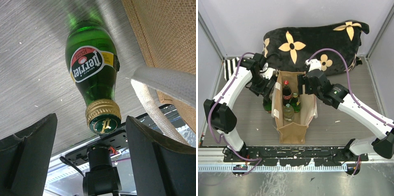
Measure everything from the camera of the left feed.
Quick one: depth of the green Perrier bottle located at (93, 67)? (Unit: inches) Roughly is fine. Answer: Approx. 6 inches.
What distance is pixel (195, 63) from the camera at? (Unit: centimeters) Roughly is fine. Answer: Approx. 15 centimeters.
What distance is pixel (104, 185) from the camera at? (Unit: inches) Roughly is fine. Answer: Approx. 13 inches.
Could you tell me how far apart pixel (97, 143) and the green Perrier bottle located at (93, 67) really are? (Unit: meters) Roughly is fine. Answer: Approx. 0.33 meters.
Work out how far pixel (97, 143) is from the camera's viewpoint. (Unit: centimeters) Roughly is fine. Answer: Approx. 45 centimeters.
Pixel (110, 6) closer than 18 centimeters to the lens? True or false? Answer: False.
